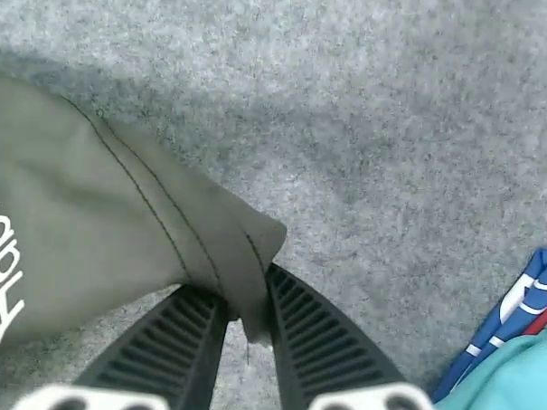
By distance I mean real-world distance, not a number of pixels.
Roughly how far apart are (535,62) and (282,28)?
0.429ft

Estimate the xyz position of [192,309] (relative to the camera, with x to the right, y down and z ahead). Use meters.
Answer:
(-0.021, 0.027, 0.107)

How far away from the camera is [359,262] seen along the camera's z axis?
216 mm

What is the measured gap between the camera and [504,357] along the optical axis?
20.3cm

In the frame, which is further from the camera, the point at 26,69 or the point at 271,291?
the point at 26,69

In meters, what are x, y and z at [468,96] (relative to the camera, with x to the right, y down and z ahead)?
(0.100, -0.055, 0.207)

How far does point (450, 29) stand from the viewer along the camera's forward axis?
0.201 m

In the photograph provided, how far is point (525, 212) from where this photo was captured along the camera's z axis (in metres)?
0.217

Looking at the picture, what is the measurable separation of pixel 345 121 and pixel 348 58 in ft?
0.101

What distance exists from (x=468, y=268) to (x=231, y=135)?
0.146 meters

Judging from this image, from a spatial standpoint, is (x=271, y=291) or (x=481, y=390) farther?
(x=481, y=390)

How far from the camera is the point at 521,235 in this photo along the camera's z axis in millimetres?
219

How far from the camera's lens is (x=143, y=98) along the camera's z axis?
7.86 inches

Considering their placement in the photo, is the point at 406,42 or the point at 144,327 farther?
the point at 406,42

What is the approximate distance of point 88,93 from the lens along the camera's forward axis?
198 millimetres

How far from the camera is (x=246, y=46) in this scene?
0.198 metres

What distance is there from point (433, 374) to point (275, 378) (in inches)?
3.50
